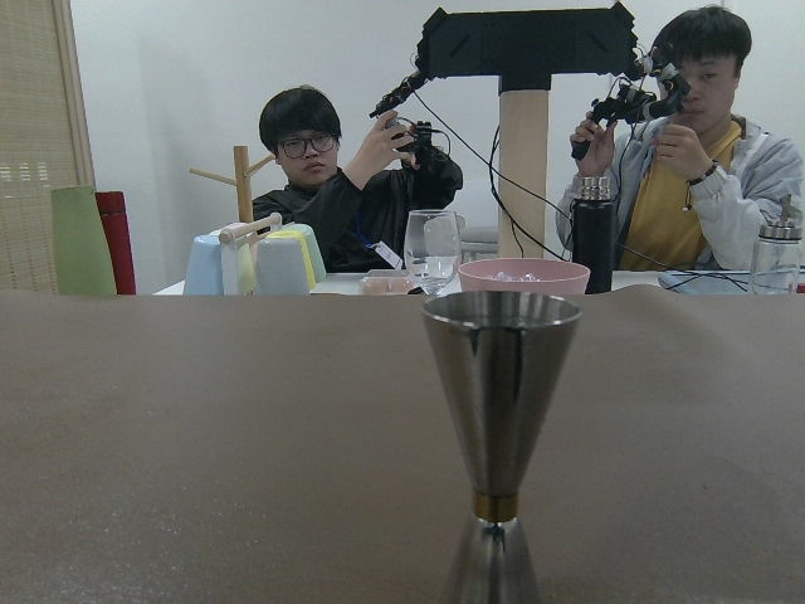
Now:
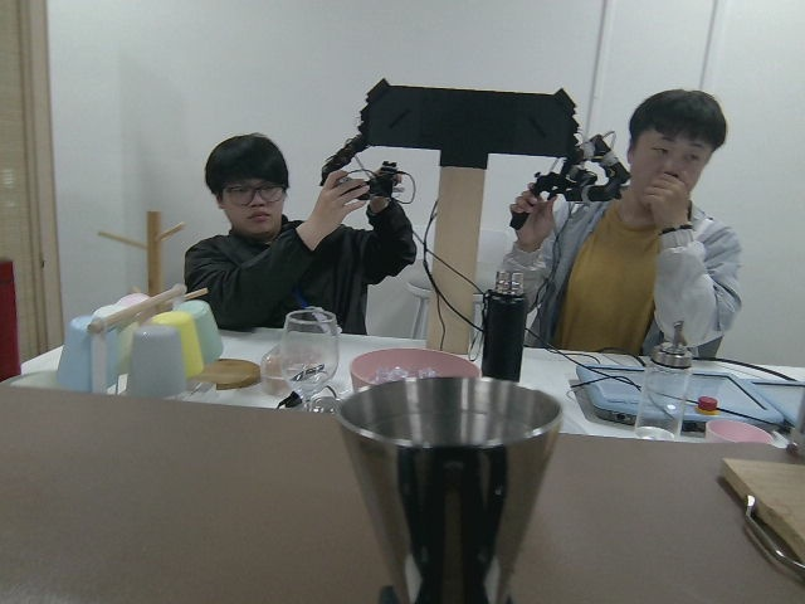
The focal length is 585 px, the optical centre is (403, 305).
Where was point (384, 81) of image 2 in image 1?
[440, 9]
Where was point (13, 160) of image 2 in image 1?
[60, 137]
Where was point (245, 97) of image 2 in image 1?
[268, 68]
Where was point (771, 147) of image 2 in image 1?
[796, 75]
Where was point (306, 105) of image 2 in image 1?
[328, 71]
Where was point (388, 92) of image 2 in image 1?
[445, 21]
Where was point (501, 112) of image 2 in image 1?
[561, 30]
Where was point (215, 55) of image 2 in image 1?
[235, 29]
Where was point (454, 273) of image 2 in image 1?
[523, 197]
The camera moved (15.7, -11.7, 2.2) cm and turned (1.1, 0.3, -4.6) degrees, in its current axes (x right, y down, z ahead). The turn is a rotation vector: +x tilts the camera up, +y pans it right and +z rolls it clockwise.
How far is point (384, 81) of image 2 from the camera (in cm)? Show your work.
Match in image 1: (440, 9)
Lens distortion: small
Without the rotation = (440, 9) rotated by (-1.1, -0.3, 4.6) degrees = (460, 27)
Parallax in x = 460 - 384 = 76 px
Pixels from centre = 460 - 403 = 57 px
Depth = (focal length * move right - pixels from centre * move ahead) / parallax = (585 * 15.7 - 57 * 2.2) / 76 = (9184.5 - 125.4) / 76 = 9059.1 / 76 = 119.2 cm
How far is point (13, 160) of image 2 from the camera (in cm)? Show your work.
Match in image 1: (60, 137)
Lens distortion: small
Without the rotation = (60, 137) rotated by (-1.1, -0.3, 4.6) degrees = (72, 122)
Parallax in x = 72 - 13 = 59 px
Pixels from centre = 72 - 403 = -331 px
Depth = (focal length * move right - pixels from centre * move ahead) / parallax = (585 * 15.7 - (-331) * 2.2) / 59 = (9184.5 - (-728.2)) / 59 = 9912.7 / 59 = 168.0 cm
